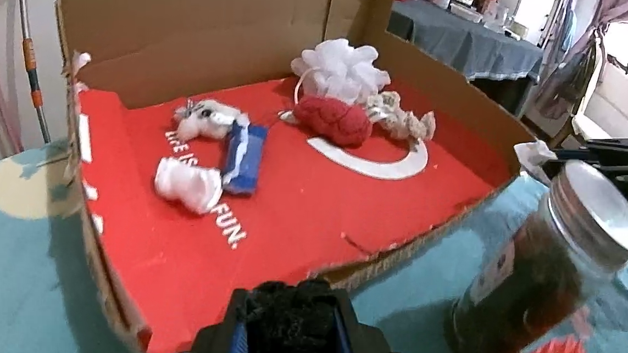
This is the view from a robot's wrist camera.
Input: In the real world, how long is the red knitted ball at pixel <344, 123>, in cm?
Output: 7.5 centimetres
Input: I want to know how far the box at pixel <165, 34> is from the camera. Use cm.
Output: 26.7 centimetres
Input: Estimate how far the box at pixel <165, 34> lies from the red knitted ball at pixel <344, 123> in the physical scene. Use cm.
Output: 18.8 centimetres
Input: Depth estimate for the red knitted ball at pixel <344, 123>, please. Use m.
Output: 0.289 metres
